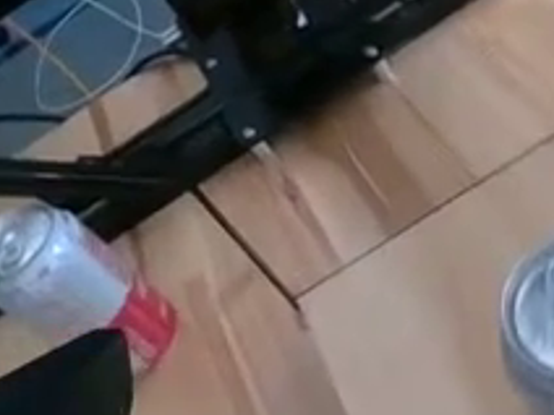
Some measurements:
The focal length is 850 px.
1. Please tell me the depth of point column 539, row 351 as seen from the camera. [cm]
Somewhere near 25.0cm.
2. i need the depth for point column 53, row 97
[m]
2.650m.
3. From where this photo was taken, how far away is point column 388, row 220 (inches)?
Roughly 21.2in from the viewpoint.
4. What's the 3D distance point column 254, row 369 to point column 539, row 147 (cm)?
Straight line: 21.5cm.
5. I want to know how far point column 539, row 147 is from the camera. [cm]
It's roughly 45.6cm from the lens.
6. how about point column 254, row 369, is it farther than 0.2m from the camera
yes
